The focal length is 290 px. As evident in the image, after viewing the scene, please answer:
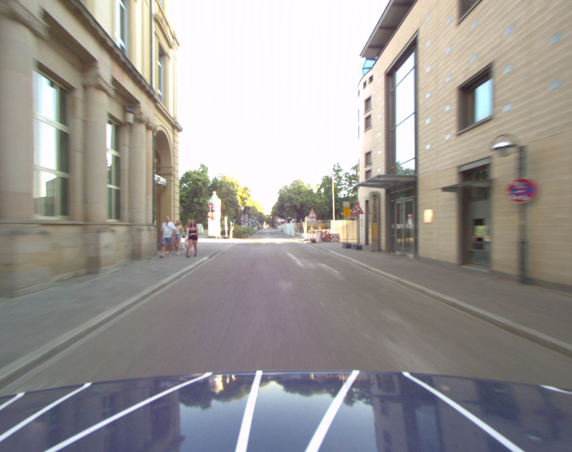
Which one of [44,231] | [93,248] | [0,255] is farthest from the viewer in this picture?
[93,248]

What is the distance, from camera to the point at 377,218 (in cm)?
1628

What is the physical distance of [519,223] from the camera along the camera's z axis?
7.63m

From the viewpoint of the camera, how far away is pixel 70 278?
716 centimetres

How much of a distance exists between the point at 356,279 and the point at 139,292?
6342mm

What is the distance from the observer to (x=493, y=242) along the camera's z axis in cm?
849

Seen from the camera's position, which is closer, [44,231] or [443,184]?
[44,231]

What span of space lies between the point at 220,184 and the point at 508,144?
4783cm

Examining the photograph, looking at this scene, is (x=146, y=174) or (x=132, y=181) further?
(x=146, y=174)

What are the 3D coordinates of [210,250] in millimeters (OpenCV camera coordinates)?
(-4692, 1488, 16830)

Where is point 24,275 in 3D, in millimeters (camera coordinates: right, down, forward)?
(-5318, 993, 5267)

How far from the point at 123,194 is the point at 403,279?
10328 mm

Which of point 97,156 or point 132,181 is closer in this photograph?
point 97,156

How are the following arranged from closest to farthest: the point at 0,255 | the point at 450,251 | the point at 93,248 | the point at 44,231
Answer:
the point at 0,255, the point at 44,231, the point at 93,248, the point at 450,251

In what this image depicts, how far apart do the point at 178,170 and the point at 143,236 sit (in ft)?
20.5

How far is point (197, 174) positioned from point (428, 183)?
1718 inches

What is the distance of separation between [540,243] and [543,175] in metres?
1.54

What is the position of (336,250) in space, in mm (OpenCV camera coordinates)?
(3068, 1553, 18485)

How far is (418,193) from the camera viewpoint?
1239 centimetres

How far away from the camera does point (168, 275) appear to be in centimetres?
876

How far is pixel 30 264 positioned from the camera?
5.43 meters

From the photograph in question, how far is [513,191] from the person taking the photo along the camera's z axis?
24.6 feet

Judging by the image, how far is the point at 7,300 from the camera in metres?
4.94
